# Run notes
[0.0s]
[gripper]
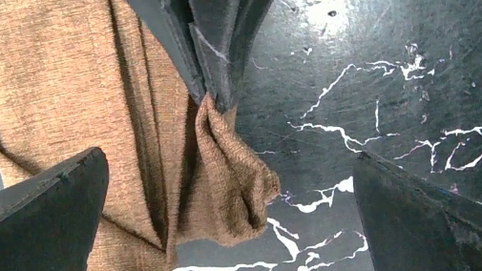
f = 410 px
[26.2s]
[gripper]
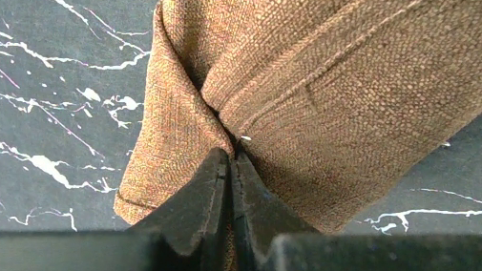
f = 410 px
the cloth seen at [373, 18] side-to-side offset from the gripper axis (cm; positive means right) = 3
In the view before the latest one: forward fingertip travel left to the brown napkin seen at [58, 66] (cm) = 5
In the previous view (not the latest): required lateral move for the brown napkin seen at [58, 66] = left
